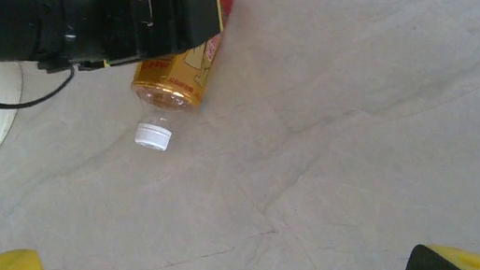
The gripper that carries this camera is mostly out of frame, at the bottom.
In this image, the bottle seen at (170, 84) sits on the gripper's left.
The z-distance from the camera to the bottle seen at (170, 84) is 315 mm.
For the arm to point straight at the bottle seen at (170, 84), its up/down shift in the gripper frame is 33 mm down.
